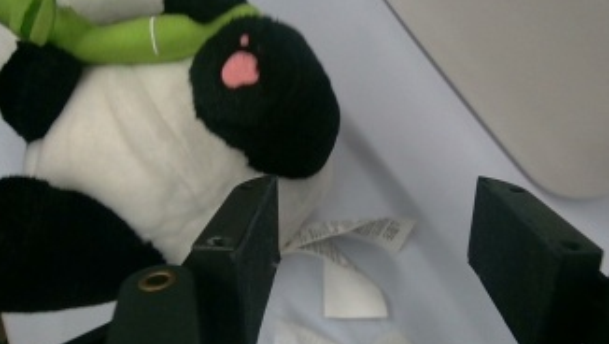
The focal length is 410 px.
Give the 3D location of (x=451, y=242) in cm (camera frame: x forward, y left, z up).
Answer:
(22.9, -8.6, -4.1)

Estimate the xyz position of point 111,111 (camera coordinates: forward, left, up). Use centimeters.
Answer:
(16.5, 7.5, 2.4)

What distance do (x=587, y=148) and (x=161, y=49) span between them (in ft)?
0.649

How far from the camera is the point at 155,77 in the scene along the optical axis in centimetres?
17.0

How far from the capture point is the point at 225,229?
7.8cm

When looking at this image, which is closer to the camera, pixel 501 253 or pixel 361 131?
pixel 501 253

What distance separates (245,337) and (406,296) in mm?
166

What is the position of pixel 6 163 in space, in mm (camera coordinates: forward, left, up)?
(290, 202, 6)

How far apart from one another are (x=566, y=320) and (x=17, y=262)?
0.499ft

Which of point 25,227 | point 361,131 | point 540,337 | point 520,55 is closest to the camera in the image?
point 540,337

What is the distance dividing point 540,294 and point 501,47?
0.556ft

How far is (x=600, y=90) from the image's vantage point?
16.0cm

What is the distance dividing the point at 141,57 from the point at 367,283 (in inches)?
6.27

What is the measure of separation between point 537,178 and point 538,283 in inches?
7.24

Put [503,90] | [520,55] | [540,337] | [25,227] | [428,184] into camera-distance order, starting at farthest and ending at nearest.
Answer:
[428,184] → [503,90] → [520,55] → [25,227] → [540,337]

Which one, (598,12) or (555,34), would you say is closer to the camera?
(598,12)

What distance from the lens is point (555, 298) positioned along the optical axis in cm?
6.8

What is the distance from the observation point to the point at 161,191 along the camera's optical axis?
6.19 inches

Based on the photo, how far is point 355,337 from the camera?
0.703 feet

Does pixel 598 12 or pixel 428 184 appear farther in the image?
pixel 428 184

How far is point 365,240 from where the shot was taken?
235mm

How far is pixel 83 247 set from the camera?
0.147m

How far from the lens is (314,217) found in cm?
24.5
